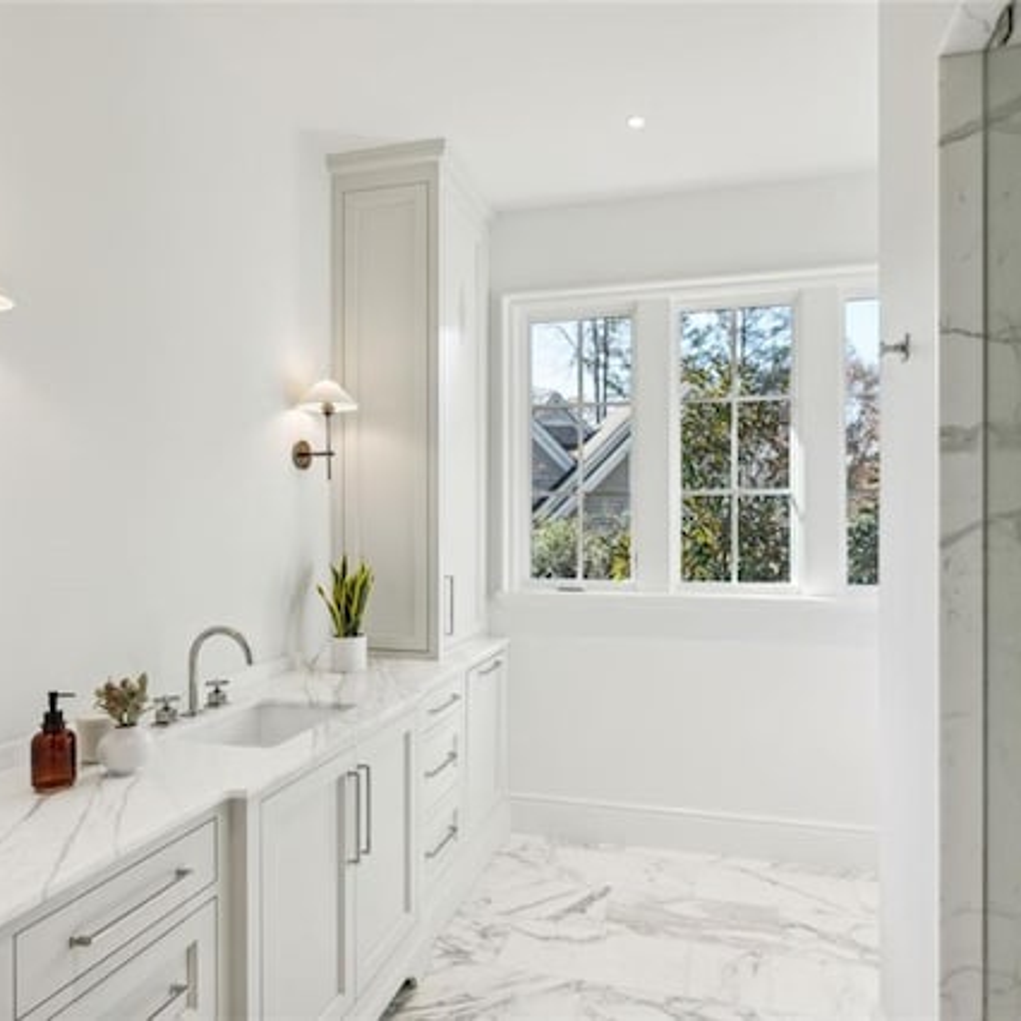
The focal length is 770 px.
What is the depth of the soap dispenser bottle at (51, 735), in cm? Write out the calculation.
Opposite edges: (54, 690), (54, 791)
Real size: about 19.0 cm
Size in pixels = 791 - 690 = 101 px
Depth = focal length * real size / size in pixels = 770 * 19.0 / 101 = 144.9 cm
